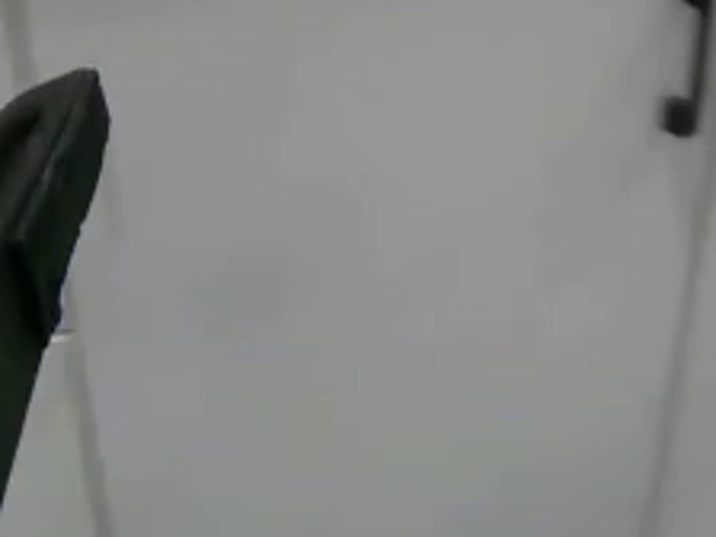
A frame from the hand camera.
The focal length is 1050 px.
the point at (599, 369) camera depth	71 centimetres.
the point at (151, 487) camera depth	61 centimetres.
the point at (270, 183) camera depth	54 centimetres.
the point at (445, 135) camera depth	56 centimetres.
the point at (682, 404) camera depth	77 centimetres.
